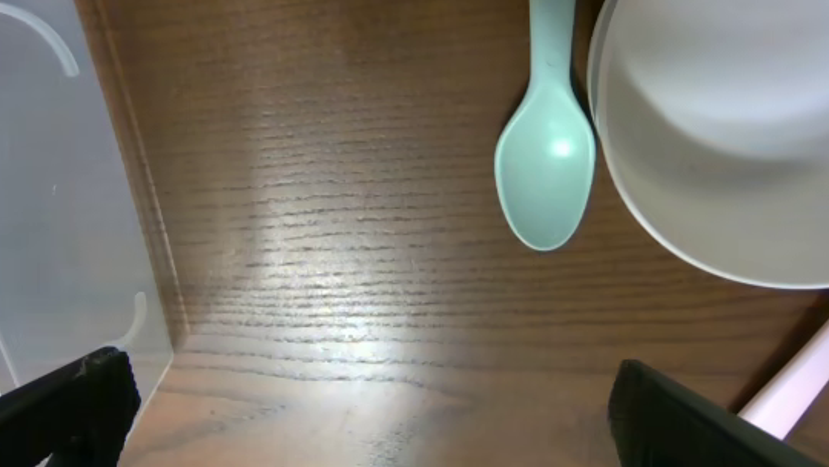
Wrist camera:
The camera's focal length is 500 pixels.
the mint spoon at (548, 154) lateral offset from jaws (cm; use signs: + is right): 6.1
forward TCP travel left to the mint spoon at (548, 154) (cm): 8.9
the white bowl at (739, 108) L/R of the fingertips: right
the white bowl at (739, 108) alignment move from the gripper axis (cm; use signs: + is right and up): [12.4, 3.5]
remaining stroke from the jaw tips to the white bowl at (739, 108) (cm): 9.3
